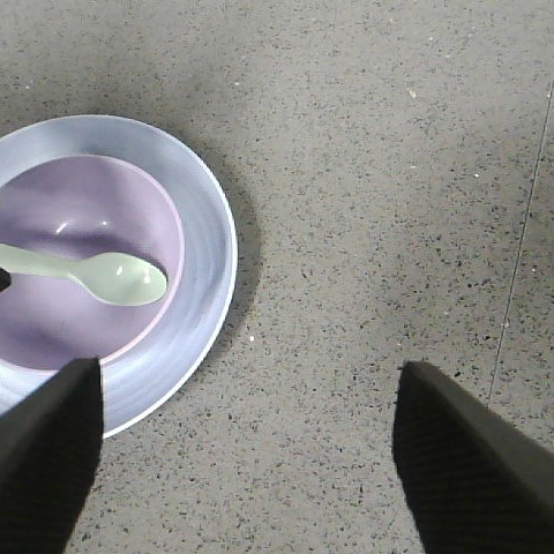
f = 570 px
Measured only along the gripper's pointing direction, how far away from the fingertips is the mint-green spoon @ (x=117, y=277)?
9.0 inches or so.
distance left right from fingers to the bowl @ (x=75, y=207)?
4.6 inches to the left.
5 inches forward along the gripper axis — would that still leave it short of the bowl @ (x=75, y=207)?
Yes
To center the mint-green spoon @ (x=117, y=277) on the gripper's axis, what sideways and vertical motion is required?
The in-plane displacement from the gripper axis to the mint-green spoon @ (x=117, y=277) amounts to 3.3 inches to the left and 2.7 inches down.
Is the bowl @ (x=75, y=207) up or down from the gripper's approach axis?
In the gripper's own frame, pointing straight at the bowl @ (x=75, y=207) requires the gripper to move down.
